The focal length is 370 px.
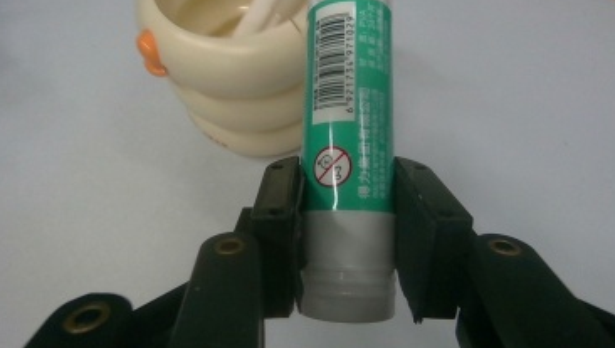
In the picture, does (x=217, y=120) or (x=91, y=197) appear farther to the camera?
(x=91, y=197)

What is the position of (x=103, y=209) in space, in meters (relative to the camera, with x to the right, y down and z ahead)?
(-0.127, 0.022, 0.227)

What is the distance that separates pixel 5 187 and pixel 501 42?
13.87 inches

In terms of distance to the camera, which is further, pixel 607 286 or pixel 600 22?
pixel 600 22

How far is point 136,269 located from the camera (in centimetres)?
21.2

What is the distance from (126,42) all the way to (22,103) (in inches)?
3.32

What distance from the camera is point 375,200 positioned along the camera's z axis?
0.286 feet

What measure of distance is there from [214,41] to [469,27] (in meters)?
0.206

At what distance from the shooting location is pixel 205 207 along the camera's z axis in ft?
0.735

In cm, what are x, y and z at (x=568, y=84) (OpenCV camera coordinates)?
(17.8, -6.1, 24.6)

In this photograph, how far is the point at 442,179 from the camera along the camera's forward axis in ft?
0.737

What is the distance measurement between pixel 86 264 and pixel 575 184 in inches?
11.67

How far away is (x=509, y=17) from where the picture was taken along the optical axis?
270 mm

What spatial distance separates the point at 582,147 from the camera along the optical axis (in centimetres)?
22.8

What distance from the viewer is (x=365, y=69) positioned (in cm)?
8.5

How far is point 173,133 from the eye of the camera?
24.4 centimetres

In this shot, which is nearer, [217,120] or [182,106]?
[217,120]

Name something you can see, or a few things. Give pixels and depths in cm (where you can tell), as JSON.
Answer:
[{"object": "cream ring-stacked pen holder", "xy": [231, 69]}, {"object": "green-and-white glue stick", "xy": [348, 111], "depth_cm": 8.4}]
